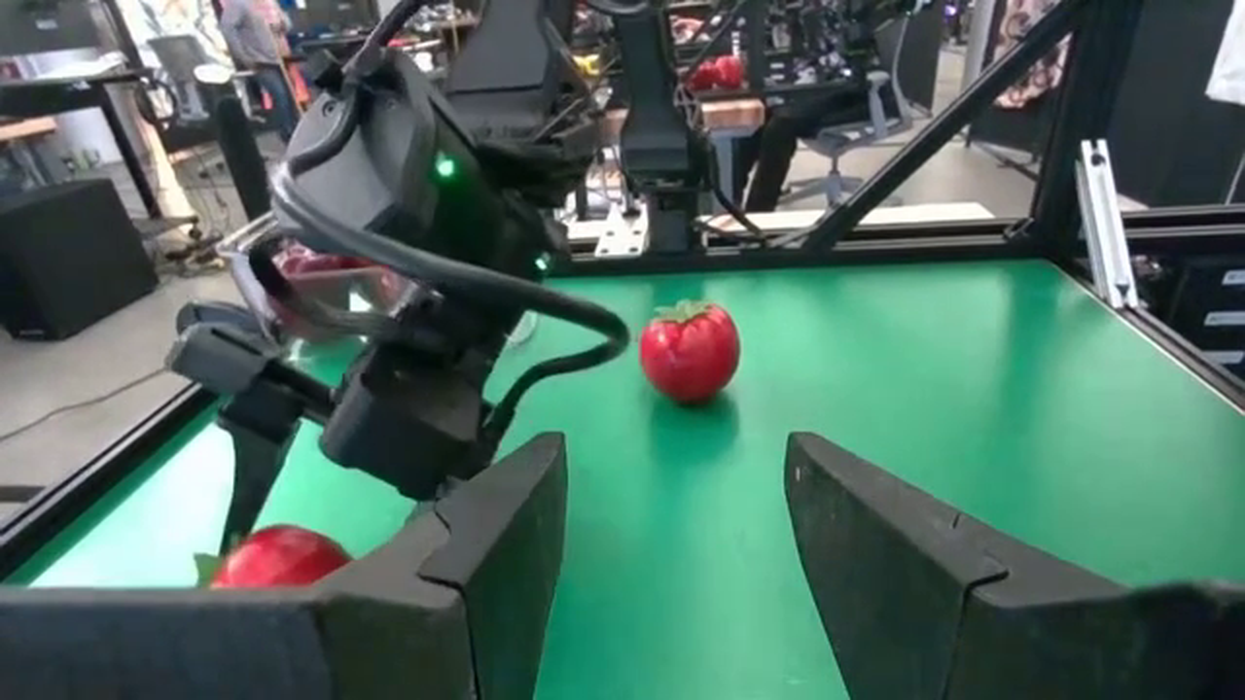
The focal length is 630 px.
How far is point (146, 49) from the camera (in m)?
3.577
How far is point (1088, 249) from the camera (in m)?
0.546
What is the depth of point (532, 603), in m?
0.081
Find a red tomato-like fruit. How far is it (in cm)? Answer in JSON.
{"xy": [689, 339], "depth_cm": 41.1}
